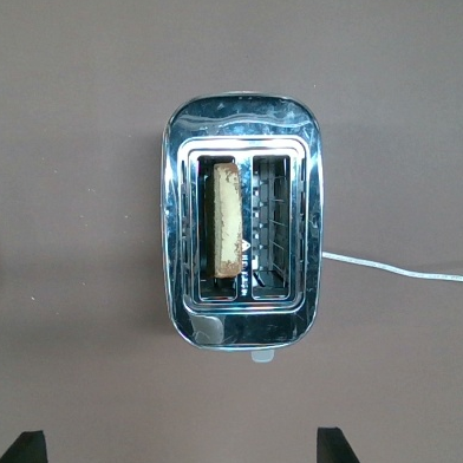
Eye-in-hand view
<question>Figure out if the end effector must move up or down in its own image frame to point at the toaster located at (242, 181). Reply in plain English.</question>
<answer>Head up to aim at the toaster.</answer>
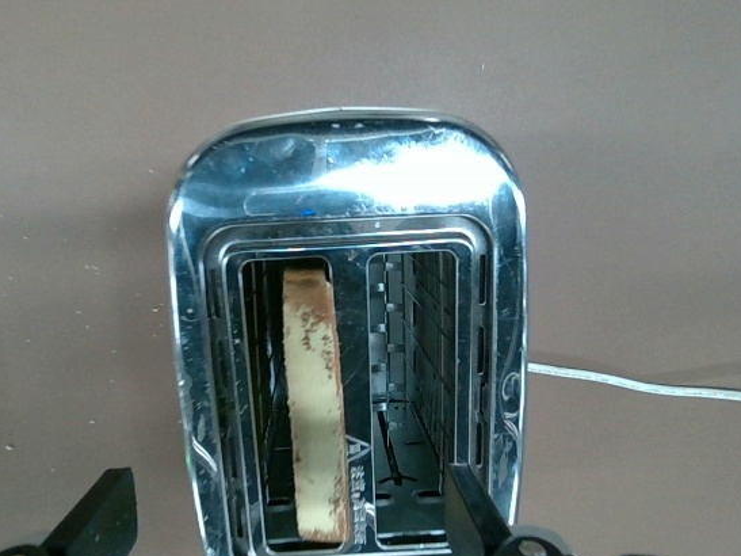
<question>Figure out if the end effector must move up or down in its own image frame to point at the toaster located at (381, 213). Reply in plain English.</question>
<answer>Head up to aim at the toaster.</answer>
